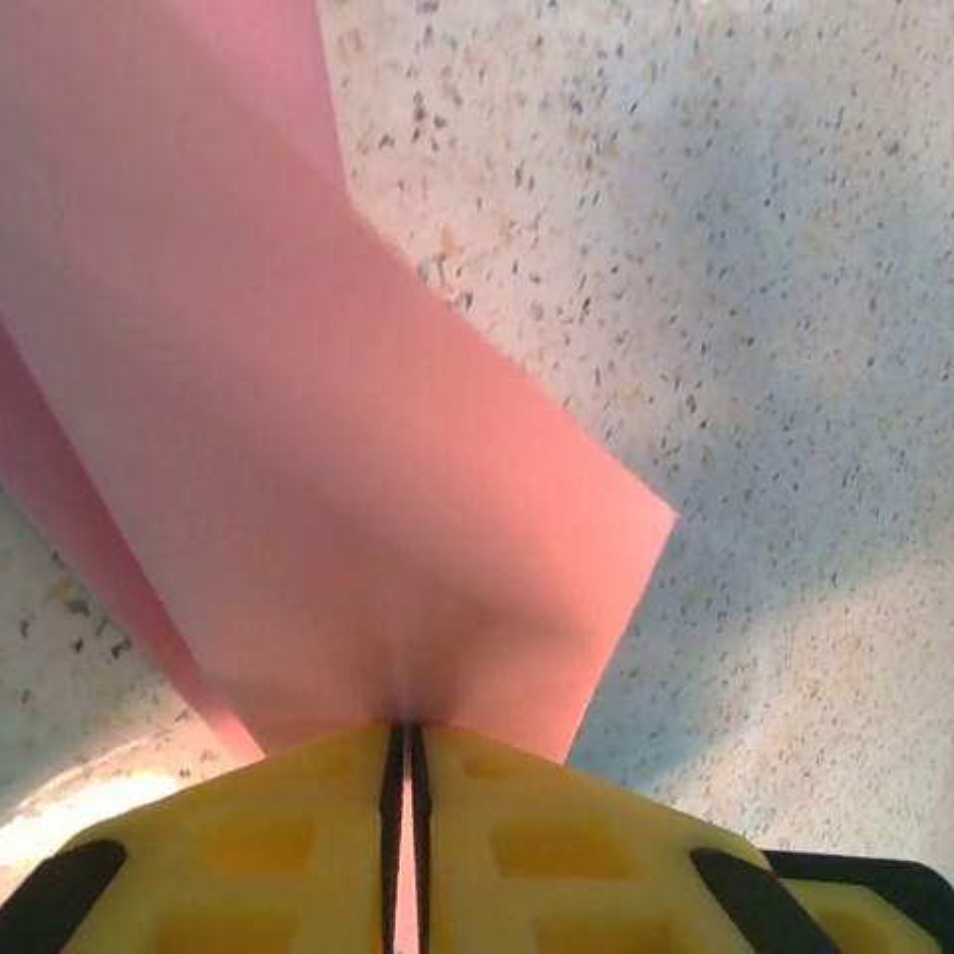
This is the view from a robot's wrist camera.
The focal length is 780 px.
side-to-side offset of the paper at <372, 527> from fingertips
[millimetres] left: 5 mm
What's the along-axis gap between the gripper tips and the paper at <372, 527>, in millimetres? about 26 mm
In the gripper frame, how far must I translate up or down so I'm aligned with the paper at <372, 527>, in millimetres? up: 17 mm
